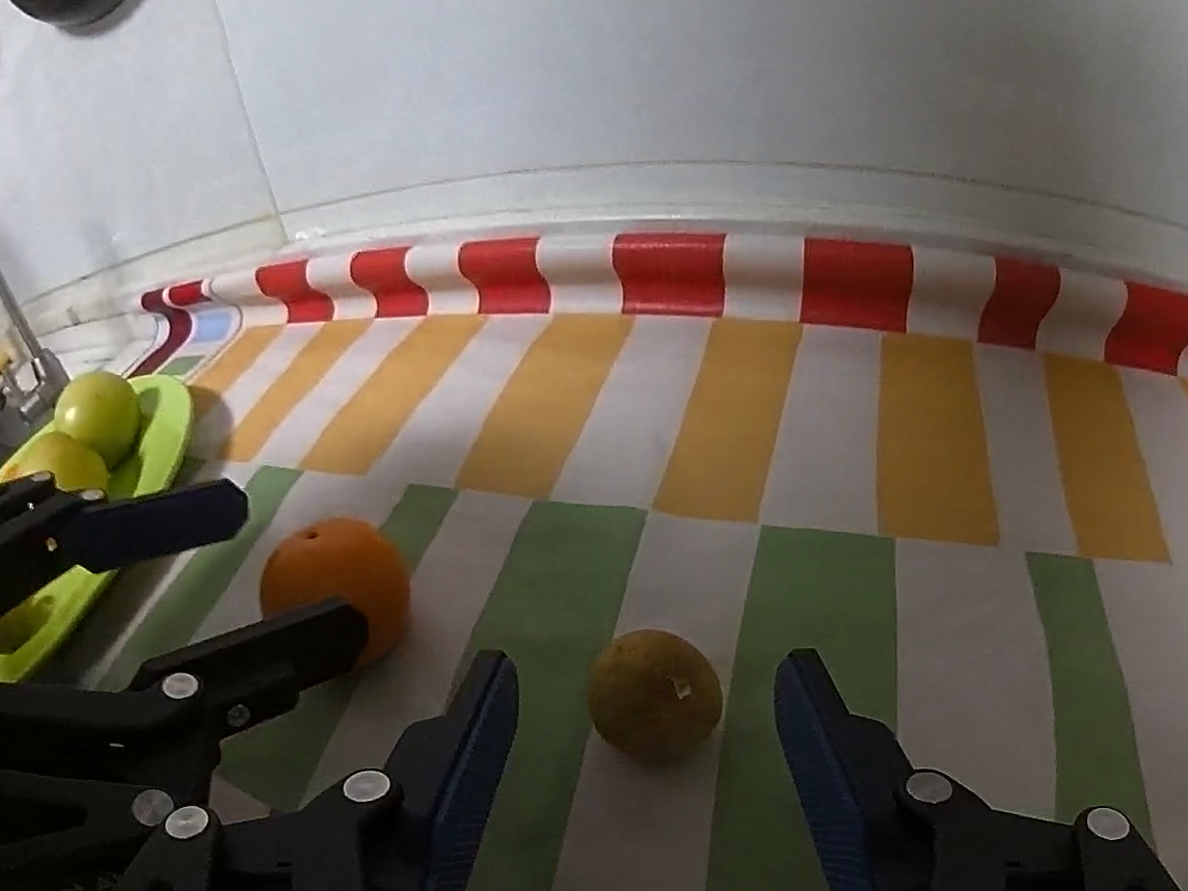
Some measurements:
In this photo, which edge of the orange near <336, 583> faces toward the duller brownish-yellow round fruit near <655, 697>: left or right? right
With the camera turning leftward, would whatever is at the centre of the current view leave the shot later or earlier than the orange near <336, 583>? earlier
